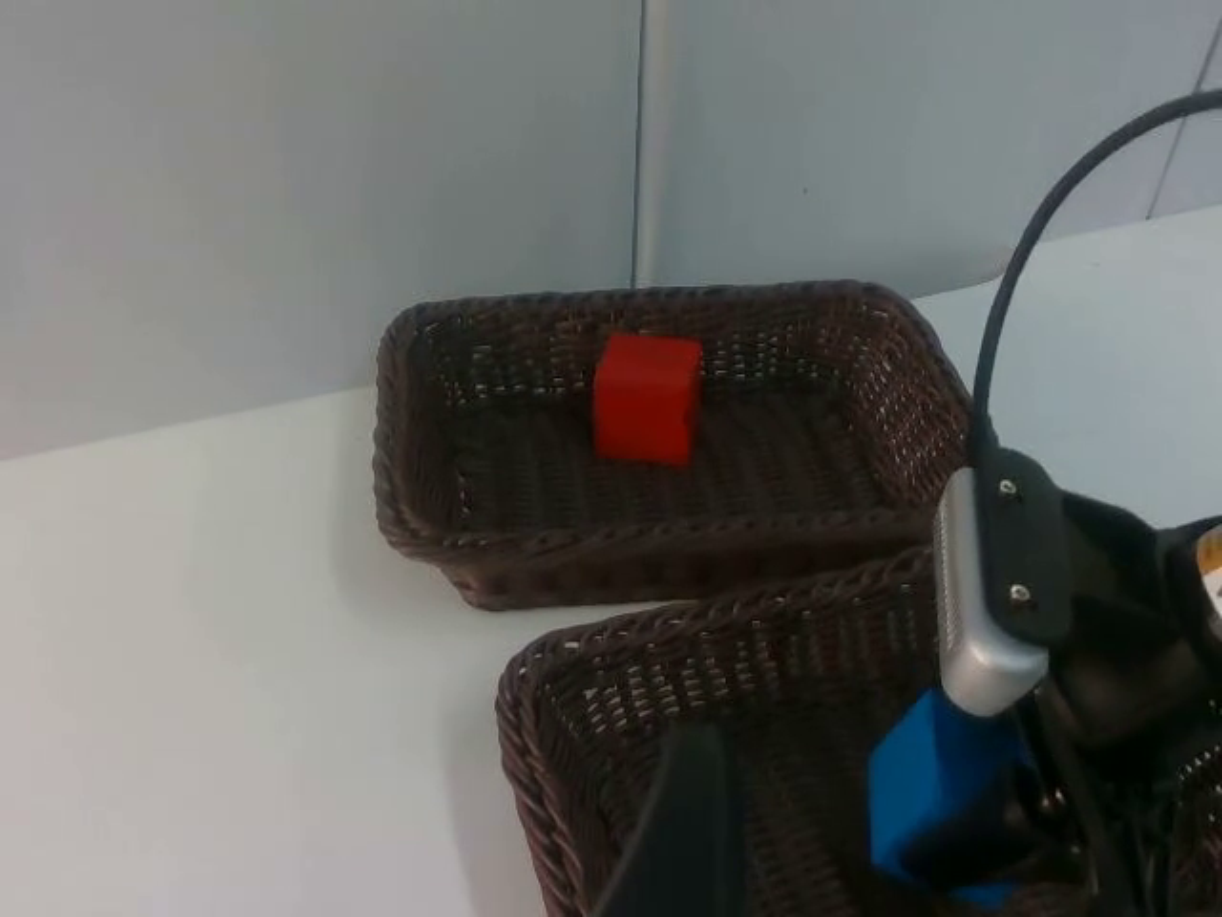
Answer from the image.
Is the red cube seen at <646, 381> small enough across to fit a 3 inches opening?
yes
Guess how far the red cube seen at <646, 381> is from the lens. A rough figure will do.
That's 59 centimeters.
